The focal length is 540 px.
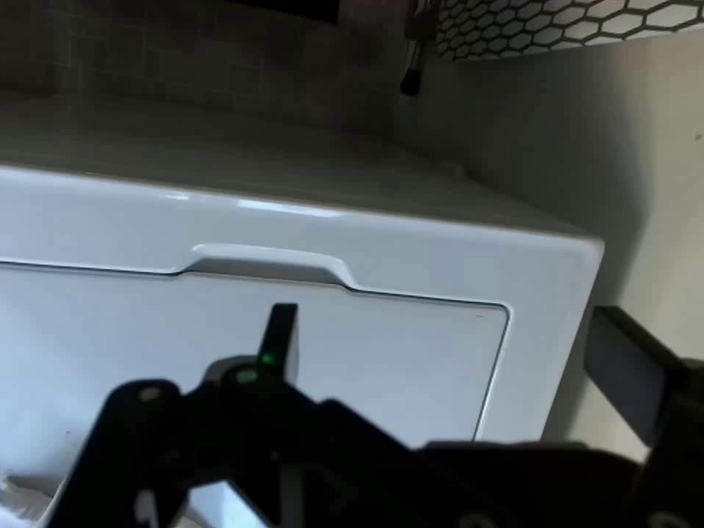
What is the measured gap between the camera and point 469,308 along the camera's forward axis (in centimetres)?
54.8

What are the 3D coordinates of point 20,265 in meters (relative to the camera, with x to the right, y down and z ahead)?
(-0.278, 0.001, 0.445)

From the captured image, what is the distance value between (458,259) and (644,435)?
0.40 m

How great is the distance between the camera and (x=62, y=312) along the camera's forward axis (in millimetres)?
464

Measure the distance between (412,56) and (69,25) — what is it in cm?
72.0

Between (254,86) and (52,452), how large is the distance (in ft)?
2.94

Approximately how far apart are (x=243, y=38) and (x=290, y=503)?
47.37 inches

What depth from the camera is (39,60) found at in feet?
3.54

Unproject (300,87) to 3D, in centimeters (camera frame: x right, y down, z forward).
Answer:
(-11.7, -39.9, 121.6)

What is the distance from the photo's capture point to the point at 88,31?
1.08 meters

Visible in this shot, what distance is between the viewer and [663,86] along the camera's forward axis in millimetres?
539

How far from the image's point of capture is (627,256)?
0.57 meters

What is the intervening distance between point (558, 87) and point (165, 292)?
0.55 m

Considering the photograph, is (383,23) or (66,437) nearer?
(66,437)

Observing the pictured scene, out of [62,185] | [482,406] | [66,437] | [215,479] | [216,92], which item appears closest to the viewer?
[215,479]

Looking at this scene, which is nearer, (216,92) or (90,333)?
(90,333)

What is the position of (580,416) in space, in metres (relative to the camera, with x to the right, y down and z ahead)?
(0.261, 0.174, 0.622)

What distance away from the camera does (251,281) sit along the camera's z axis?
49.1 cm

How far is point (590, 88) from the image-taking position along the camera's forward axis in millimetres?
644

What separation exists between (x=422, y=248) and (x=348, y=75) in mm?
838

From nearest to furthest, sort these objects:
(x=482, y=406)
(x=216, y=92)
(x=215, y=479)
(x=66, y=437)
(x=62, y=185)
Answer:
(x=215, y=479)
(x=62, y=185)
(x=66, y=437)
(x=482, y=406)
(x=216, y=92)

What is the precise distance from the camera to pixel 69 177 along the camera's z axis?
432 mm

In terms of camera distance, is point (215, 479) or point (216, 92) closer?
point (215, 479)
